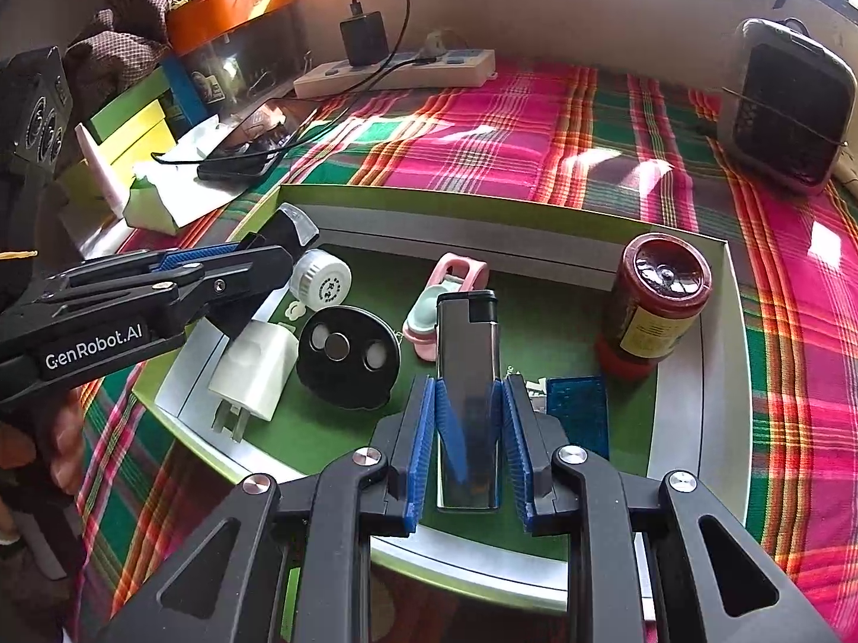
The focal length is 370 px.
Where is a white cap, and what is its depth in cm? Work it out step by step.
Location: (322, 280)
Edges: (307, 308), (332, 255)
Apparent size = sqrt((332 - 307)**2 + (308 - 255)**2) = 59 px
Actual size ~ 2.7 cm
Distance from the camera = focal length * actual size / apparent size = 370 * 2.7 / 59 = 16.9 cm
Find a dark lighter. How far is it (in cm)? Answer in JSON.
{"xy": [468, 401], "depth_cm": 11.5}
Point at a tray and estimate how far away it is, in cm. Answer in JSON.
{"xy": [727, 372], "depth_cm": 11.0}
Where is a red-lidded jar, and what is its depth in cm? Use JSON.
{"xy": [659, 306], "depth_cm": 9.4}
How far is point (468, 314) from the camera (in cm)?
12.9
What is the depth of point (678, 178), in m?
0.21
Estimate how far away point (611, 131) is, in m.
0.27
